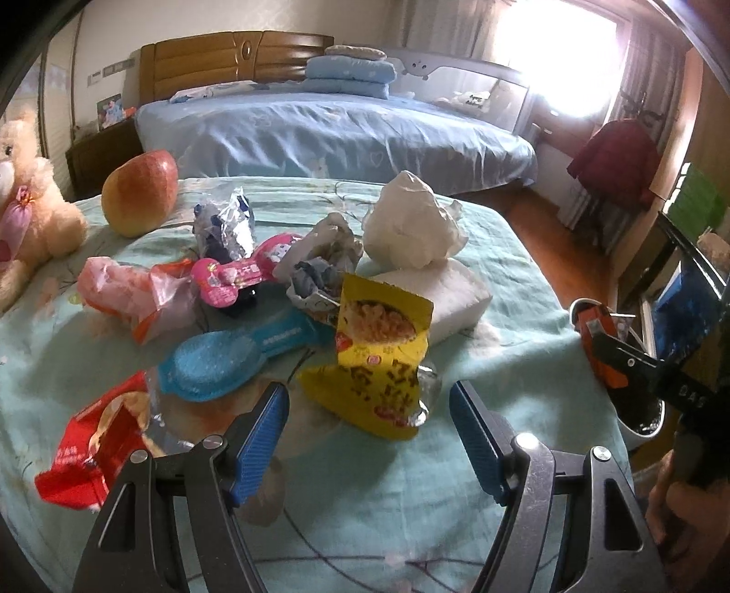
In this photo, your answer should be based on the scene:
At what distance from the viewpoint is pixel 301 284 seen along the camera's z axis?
15.1cm

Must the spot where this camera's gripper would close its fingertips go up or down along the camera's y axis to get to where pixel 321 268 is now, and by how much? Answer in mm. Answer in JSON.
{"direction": "up", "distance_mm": 59}

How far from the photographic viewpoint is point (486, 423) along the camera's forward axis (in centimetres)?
8.0

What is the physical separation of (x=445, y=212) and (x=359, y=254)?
6.5 cm

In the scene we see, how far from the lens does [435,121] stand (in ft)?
2.19

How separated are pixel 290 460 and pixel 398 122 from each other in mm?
687

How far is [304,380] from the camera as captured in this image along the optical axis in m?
0.13

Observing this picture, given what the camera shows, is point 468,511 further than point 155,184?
No

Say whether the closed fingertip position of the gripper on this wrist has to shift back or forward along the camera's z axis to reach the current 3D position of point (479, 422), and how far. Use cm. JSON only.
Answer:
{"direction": "back", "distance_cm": 4.7}

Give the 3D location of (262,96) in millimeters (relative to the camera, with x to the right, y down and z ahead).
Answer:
(-515, -1039, 974)

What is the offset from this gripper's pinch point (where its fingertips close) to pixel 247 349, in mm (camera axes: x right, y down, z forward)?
(-65, -15, 8)

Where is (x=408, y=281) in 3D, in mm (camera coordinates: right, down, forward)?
(24, -19, 170)

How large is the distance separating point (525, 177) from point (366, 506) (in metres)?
1.74

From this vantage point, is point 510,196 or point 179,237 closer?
point 179,237

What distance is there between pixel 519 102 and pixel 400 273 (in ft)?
6.10

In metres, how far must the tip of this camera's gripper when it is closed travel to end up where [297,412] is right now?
0.04

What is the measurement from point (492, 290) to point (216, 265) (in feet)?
0.69

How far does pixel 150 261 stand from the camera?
0.606 ft

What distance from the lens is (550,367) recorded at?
173 millimetres

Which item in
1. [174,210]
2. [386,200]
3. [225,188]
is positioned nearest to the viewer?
[386,200]

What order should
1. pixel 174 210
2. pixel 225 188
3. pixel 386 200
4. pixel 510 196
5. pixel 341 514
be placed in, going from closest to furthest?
pixel 341 514 → pixel 386 200 → pixel 174 210 → pixel 225 188 → pixel 510 196

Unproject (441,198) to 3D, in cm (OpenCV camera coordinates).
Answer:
(9.4, -14.8, 33.6)

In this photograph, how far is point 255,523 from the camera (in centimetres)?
9.1

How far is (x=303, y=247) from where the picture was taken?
0.15 metres

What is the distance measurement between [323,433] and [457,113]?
1.93 meters

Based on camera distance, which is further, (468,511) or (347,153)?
(347,153)

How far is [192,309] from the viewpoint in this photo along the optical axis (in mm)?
142
